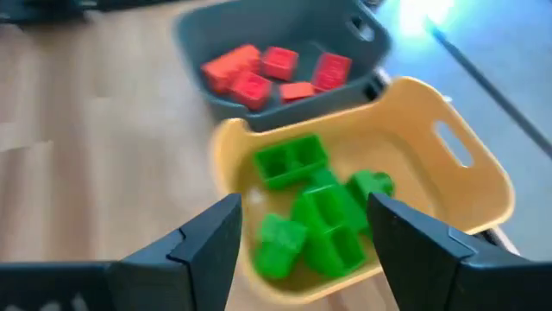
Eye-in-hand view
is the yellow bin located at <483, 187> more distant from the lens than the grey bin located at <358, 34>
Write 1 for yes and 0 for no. 0
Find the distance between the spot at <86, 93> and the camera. Approximately 0.338 m
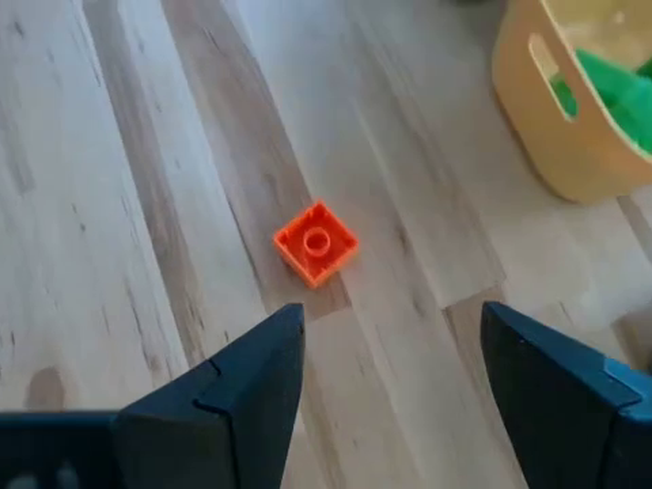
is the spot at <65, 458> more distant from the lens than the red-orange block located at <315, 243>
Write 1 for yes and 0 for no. 0
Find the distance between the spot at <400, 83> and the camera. Approximately 0.278 m
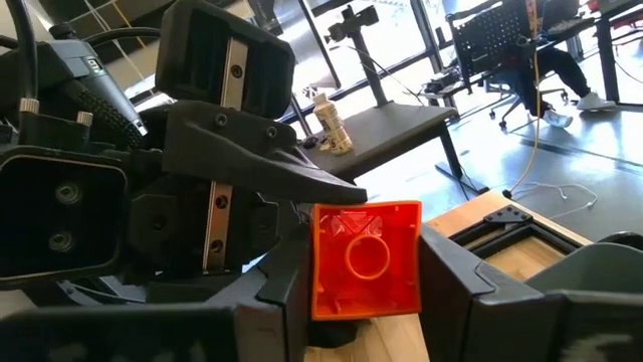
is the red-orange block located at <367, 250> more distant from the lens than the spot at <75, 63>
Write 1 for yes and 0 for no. 0
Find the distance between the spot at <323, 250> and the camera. Approximately 0.092 m
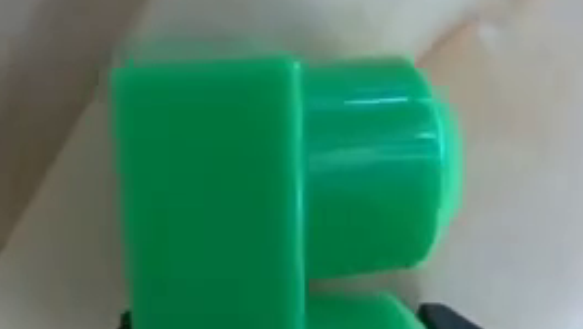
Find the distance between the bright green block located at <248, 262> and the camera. Approximately 0.077 m
